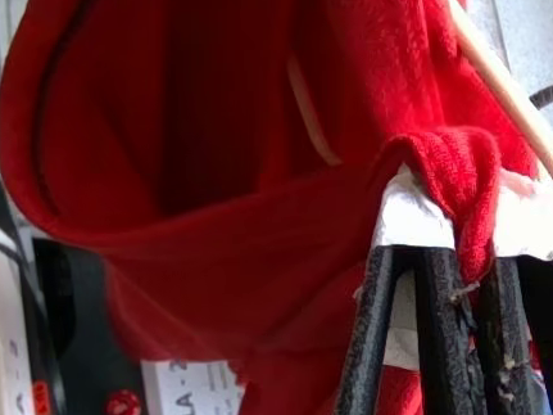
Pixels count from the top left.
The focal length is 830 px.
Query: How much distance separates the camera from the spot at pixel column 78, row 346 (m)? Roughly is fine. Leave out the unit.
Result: 0.71
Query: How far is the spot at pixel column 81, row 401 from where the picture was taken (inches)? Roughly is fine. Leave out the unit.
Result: 27
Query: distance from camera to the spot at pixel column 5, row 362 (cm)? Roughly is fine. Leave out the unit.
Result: 45
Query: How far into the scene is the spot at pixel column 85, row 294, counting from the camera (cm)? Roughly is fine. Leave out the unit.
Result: 72
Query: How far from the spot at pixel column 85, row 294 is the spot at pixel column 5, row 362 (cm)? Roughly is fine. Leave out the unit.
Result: 27
